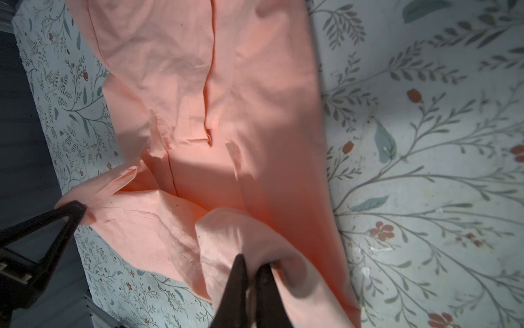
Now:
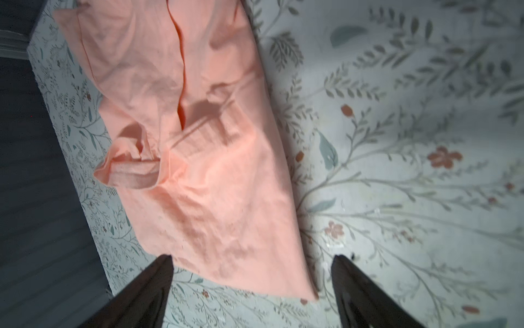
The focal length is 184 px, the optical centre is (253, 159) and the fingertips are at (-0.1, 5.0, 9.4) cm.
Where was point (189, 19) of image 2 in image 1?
out of view
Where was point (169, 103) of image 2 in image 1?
[193, 83]
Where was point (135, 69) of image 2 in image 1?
[152, 44]
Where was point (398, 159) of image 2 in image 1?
[473, 152]
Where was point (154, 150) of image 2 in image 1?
[165, 138]
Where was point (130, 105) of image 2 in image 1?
[142, 85]
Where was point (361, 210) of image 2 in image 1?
[419, 209]
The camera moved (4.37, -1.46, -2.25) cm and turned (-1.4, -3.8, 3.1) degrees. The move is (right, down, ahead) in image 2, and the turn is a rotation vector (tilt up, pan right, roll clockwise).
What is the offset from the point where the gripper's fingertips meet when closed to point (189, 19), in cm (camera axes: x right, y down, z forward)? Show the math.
In image 1: out of view, so can't triangulate
Depth ≈ 18.3 cm
Right of the camera ≈ -6.3 cm
Down from the camera ≈ -13.1 cm
From the fingertips = (right, down, depth) - fingertips = (-6.3, -13.1, 18.3) - (-0.1, 5.0, 9.4) = (-6.2, -18.1, 8.9) cm
Between the fingers? no
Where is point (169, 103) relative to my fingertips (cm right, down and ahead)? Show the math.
In image 1: (193, 83)
Lens distortion: small
Corrected for the turn = (193, 83) rotated by (1.4, 3.8, -3.1) degrees = (202, 82)
Parallax in x = 202 - 169 = 33 px
Pixels from centre = 202 - 253 = -51 px
Depth = (focal length · move right - pixels from centre · move ahead) / parallax = (184 · 4.37 - (-51) · (-2.25)) / 33 = (804.08 - 114.75) / 33 = 689.33 / 33 = 20.9 cm
Right of the camera ≈ -9.5 cm
Down from the camera ≈ -6.0 cm
From the fingertips = (right, down, depth) - fingertips = (-9.5, -6.0, 20.9) - (-0.1, 5.0, 9.4) = (-9.4, -11.0, 11.5) cm
Between the fingers? no
